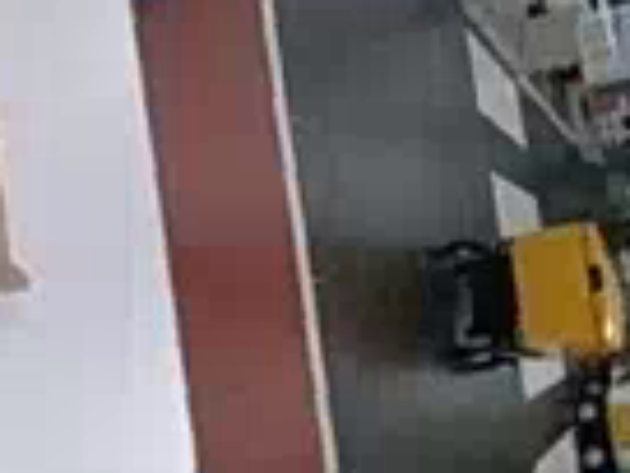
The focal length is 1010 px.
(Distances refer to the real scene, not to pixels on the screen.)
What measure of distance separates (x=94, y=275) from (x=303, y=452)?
2.512 m

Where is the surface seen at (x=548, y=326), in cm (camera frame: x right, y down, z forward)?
(101.2, 40.5, 464.0)

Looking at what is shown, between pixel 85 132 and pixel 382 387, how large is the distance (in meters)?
3.295

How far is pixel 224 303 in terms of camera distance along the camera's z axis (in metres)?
2.609

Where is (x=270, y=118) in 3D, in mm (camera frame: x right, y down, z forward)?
(-149, -367, 3174)

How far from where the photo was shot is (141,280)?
0.551 m

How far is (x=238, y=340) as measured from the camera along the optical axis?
265.5 cm

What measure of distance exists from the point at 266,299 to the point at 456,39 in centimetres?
385.8

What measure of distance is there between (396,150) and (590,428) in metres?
4.642

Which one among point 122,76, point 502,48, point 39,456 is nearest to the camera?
point 39,456

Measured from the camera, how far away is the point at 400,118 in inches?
187.42

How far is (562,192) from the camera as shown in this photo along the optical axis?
33.574ft

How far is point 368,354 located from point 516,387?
2823mm

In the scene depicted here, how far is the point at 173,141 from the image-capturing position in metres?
2.500

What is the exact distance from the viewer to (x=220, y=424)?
2.467m

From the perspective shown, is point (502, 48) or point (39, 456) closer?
point (39, 456)

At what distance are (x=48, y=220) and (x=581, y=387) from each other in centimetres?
841.5

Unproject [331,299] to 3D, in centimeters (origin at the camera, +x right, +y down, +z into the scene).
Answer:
(4.1, 21.0, 340.2)

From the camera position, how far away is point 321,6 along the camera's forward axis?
12.840 feet

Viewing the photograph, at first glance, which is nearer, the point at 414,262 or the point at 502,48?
the point at 414,262

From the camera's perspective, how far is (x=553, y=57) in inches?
327.50

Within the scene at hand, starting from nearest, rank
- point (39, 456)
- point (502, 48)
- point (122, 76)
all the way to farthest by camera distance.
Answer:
1. point (39, 456)
2. point (122, 76)
3. point (502, 48)
